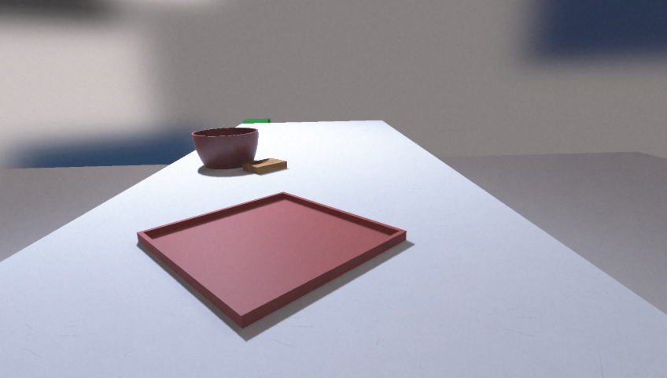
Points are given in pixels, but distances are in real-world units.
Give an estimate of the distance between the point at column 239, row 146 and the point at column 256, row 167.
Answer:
8.0 centimeters
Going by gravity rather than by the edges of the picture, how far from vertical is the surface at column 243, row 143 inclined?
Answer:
8 degrees
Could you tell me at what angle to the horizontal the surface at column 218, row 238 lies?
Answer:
0 degrees
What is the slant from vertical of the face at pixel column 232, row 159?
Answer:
20 degrees
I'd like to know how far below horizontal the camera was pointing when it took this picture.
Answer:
17 degrees
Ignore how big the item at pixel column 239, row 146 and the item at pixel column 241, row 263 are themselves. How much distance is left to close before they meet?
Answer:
27.2 centimeters
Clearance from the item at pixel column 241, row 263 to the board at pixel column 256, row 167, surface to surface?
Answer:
19.5 centimeters
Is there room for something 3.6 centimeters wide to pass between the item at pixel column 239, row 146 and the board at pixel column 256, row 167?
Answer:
no
